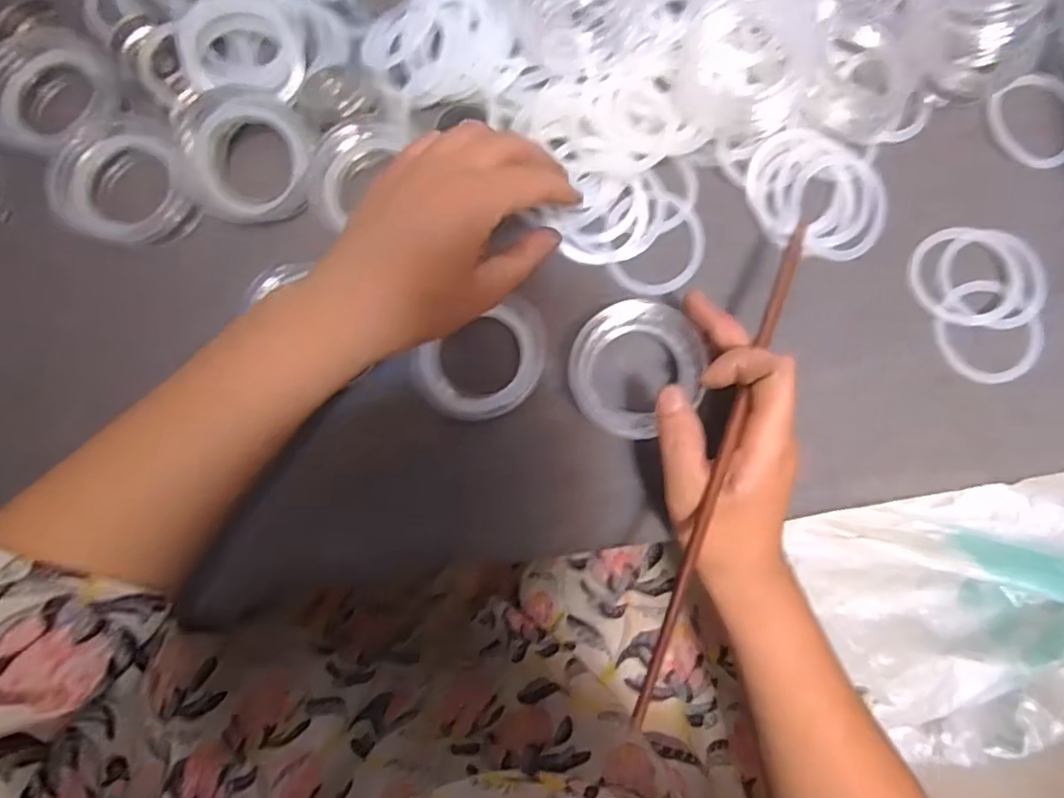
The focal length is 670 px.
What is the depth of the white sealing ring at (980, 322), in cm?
36.9
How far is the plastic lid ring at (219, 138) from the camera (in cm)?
35.7
